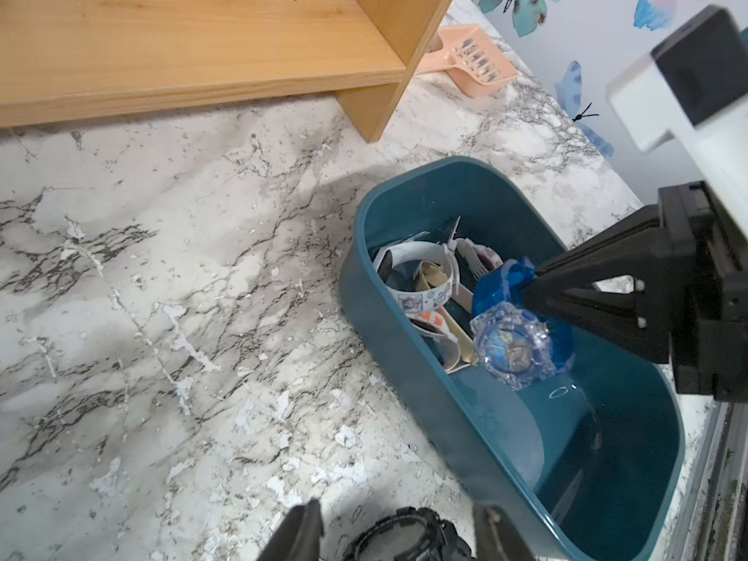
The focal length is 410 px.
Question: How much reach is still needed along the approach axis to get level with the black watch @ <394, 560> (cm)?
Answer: 5 centimeters

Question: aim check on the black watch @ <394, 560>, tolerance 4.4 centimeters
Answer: no

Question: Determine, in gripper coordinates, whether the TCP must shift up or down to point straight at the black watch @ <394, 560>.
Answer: down

